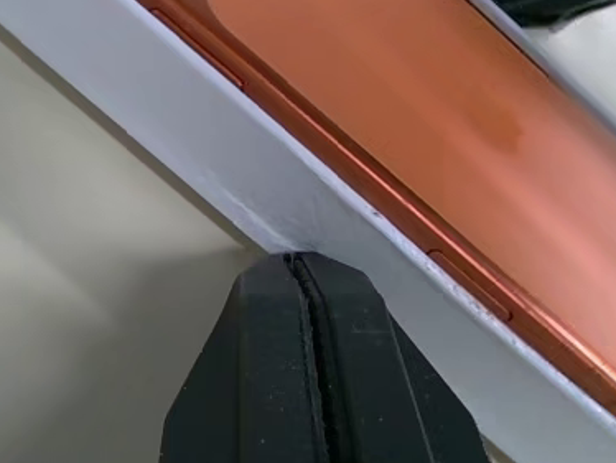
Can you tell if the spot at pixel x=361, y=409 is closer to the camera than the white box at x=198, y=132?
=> Yes.
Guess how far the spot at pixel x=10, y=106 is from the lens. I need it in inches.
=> 3.7
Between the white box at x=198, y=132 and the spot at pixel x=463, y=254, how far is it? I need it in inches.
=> 1.7
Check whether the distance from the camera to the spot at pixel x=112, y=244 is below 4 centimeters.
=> No.
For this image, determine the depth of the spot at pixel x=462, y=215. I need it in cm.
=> 10.2
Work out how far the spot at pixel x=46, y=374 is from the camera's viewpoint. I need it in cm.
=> 8.2
